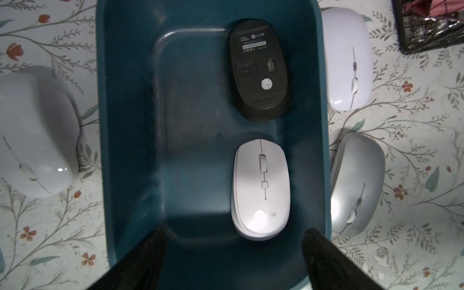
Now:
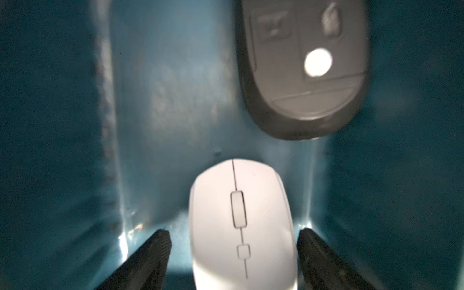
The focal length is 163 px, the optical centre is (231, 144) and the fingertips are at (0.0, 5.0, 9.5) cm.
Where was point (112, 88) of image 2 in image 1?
[159, 101]
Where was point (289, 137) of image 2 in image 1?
[258, 119]
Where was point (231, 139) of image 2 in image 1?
[227, 126]
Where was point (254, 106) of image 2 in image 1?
[239, 104]
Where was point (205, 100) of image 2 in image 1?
[211, 106]
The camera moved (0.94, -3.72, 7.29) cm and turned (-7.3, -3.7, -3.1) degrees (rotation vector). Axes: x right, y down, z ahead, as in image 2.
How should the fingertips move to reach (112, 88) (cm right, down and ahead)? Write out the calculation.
Match in image 1: (159, 101)
Lens distortion: small
Corrected for the turn = (159, 101) rotated by (7.3, 3.7, 3.1) degrees = (171, 76)
Parallax in x = 171 - 112 = 59 px
Pixels from centre = 171 - 231 = -60 px
Depth = (focal length * move right - pixels from centre * move ahead) / parallax = (163 * 0.94 - (-60) * 7.29) / 59 = (153.22 - (-437.4)) / 59 = 590.62 / 59 = 10.0 cm
Right of the camera = (x - centre x) * depth / focal length = (112 - 231) * 10.0 / 163 = -7.3 cm
Down from the camera = (y - centre y) * depth / focal length = (88 - 144) * 10.0 / 163 = -3.4 cm
From the fingertips = (right, down, depth) - fingertips = (-7.3, -3.4, 10.0) - (0.0, 5.0, 9.5) = (-7.3, -8.4, 0.5) cm
Is that point where the fingertips would close? no
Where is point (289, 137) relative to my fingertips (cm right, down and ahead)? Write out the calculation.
Match in image 1: (258, 119)
Lens distortion: small
Corrected for the turn = (258, 119) rotated by (7.3, 3.7, 3.1) degrees = (272, 99)
Parallax in y = 99 - 137 = -38 px
Pixels from centre = 99 - 144 = -45 px
Depth = (focal length * move down - pixels from centre * move ahead) / parallax = (163 * (-3.72) - (-45) * 7.29) / (-38) = (-606.36 - (-328.05)) / (-38) = -278.31 / (-38) = 7.3 cm
Right of the camera = (x - centre x) * depth / focal length = (289 - 231) * 7.3 / 163 = 2.6 cm
Down from the camera = (y - centre y) * depth / focal length = (137 - 144) * 7.3 / 163 = -0.3 cm
From the fingertips = (right, down, depth) - fingertips = (2.6, -0.3, 7.3) - (0.0, 5.0, 9.5) = (2.6, -5.3, -2.2) cm
Is that point where the fingertips would close? no
